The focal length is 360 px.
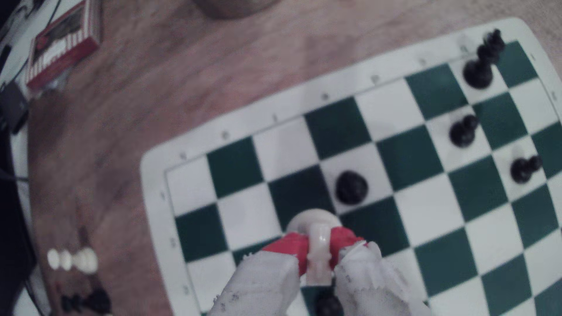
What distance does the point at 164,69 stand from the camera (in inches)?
11.35

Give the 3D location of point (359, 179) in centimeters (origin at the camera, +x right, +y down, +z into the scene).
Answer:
(3.7, 0.8, 20.4)

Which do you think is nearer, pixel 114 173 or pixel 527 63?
pixel 527 63

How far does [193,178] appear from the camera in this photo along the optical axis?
0.253 meters

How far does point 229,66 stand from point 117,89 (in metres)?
0.120

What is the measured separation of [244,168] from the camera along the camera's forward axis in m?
0.246

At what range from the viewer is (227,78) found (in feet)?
0.881

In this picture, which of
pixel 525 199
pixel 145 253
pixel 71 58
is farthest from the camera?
pixel 71 58

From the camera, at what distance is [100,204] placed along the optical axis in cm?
27.1

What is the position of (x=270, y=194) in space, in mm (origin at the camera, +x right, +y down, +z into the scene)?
(-16, 19, 238)

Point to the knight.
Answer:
[318,242]

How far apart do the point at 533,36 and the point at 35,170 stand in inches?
20.63

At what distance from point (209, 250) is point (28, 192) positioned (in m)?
0.294

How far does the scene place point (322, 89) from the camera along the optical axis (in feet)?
0.812

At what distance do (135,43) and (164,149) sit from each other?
0.131 m

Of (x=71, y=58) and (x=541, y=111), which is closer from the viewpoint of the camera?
(x=541, y=111)

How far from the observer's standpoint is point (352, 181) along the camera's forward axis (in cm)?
20.0

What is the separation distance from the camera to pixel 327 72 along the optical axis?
25.0cm
